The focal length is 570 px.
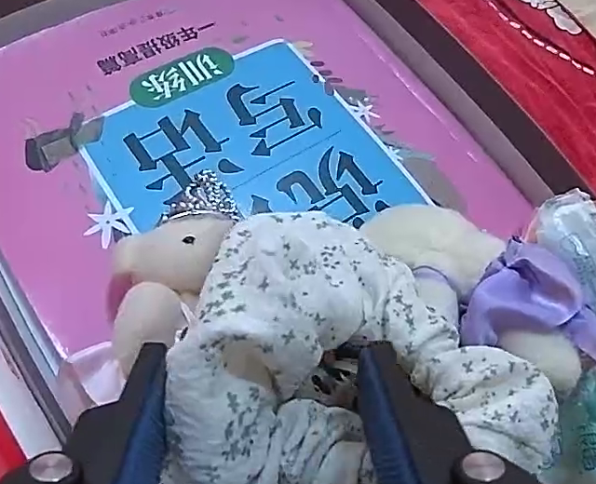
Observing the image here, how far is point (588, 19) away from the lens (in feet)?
1.135

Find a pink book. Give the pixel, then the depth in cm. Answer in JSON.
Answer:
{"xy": [278, 82], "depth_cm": 25.5}

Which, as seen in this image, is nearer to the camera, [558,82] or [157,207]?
[157,207]

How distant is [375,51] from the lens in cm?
27.9

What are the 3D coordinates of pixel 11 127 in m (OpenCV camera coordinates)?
(-0.118, -0.046, 0.213)

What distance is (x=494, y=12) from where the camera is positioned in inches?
12.67

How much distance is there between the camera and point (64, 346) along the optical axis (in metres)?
0.186

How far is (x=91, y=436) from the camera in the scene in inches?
3.38

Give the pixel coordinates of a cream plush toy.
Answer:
[167, 254]

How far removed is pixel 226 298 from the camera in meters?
0.117

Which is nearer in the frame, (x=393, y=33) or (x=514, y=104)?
(x=514, y=104)

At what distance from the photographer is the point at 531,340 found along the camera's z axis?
0.506ft

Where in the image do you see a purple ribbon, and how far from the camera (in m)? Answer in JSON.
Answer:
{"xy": [530, 296], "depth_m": 0.156}

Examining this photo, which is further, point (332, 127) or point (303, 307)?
point (332, 127)

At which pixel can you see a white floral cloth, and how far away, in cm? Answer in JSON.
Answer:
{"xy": [278, 305], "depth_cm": 11.7}

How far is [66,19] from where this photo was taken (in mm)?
239

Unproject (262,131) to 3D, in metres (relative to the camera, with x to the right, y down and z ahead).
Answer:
(-0.015, -0.047, 0.241)

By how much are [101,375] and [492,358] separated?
0.420ft

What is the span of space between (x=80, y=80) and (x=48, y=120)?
0.025 m

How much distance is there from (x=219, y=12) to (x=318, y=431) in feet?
0.712

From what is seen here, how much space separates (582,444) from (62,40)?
26.6cm
